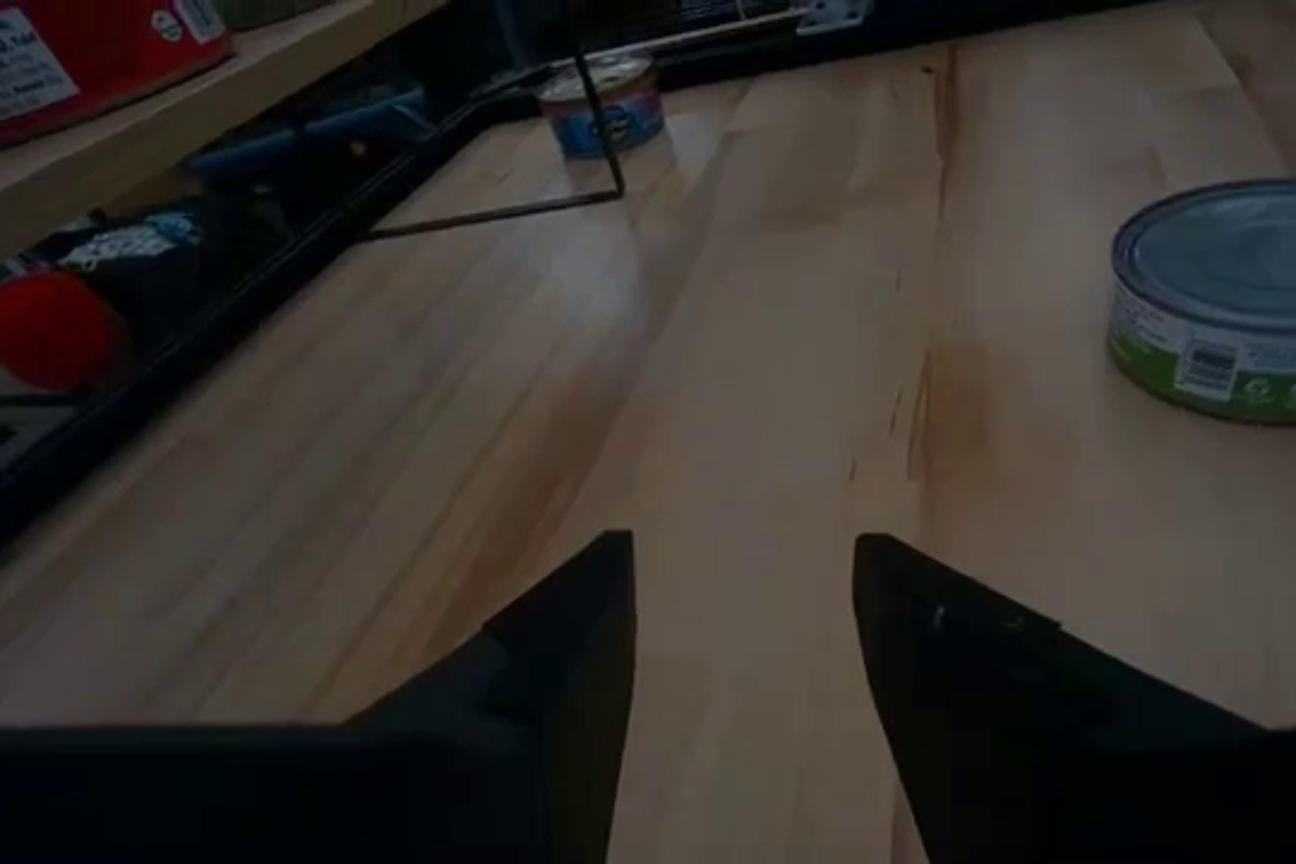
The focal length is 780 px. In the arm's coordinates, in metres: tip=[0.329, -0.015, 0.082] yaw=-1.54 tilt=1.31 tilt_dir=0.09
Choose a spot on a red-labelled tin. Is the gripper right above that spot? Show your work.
Red-labelled tin: at (27, 63)
Where the gripper would land: below the picture
Error right in the picture ≈ -0.170 m
Error up in the picture ≈ 0.142 m
Picture right, in the arm's axes = (cos(yaw), sin(yaw)) = (cos(-1.54), sin(-1.54)) = (0.031, -1.000)
Picture up, in the arm's axes = (-sin(yaw), cos(yaw)) = (1.000, 0.031)
Move = error right × picture right + error up × picture up = -0.170 × (0.031, -1.000) + 0.142 × (1.000, 0.031) = (0.137, 0.174) m
Goal = tip + move = (0.329, -0.015) + (0.137, 0.174) = (0.466, 0.159) m
Distance to move = √(0.137² + 0.174²) = 0.221 m
Lined up (within 0.02 m)? 0.221 ≥ 0.02, so no
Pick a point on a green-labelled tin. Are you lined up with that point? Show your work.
Green-labelled tin: at (1282, 301)
Where the gripper would land: below the picture
Error right in the picture ≈ 0.141 m
Error up in the picture ≈ 0.109 m
Picture right, in the arm's axes = (cos(yaw), sin(yaw)) = (cos(-1.54), sin(-1.54)) = (0.031, -1.000)
Picture up, in the arm's axes = (-sin(yaw), cos(yaw)) = (1.000, 0.031)
Move = error right × picture right + error up × picture up = 0.141 × (0.031, -1.000) + 0.109 × (1.000, 0.031) = (0.113, -0.138) m
Goal = tip + move = (0.329, -0.015) + (0.113, -0.138) = (0.442, -0.153) m
Distance to move = √(0.113² + (-0.138)²) = 0.178 m
Lined up (within 0.02 m)? 0.178 ≥ 0.02, so no
